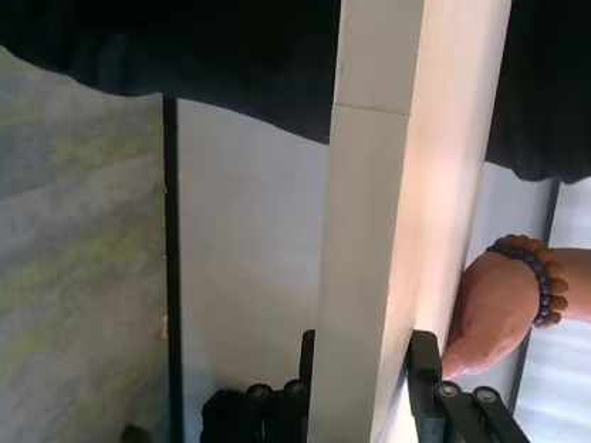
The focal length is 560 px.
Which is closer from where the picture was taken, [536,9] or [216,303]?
[536,9]

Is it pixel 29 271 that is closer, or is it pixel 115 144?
pixel 29 271

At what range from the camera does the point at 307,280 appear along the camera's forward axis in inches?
58.86

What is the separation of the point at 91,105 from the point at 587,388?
134.8cm

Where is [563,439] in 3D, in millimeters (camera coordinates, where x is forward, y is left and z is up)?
(1433, -696, -567)

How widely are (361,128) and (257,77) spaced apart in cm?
50.3

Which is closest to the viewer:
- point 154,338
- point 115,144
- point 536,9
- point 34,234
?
point 536,9

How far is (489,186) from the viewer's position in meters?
1.257

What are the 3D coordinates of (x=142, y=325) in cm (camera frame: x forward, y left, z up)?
(155.3, 41.0, -28.1)

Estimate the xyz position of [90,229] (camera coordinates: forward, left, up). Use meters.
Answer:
(1.286, 0.459, -0.017)

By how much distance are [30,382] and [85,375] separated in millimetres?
180

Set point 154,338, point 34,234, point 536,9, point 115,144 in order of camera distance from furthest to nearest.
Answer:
point 154,338 > point 115,144 > point 34,234 > point 536,9

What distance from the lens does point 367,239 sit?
0.383 ft

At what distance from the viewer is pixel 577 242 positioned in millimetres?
1232

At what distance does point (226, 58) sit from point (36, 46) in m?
0.259

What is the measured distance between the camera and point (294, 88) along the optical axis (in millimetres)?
581

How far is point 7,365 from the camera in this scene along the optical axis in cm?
113.0

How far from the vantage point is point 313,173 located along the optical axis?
1396mm

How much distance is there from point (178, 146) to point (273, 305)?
0.500 m

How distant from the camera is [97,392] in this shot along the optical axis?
141.8 centimetres

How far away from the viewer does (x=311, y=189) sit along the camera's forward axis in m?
1.411

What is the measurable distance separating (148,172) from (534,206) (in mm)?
946

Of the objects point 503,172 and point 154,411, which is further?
point 154,411
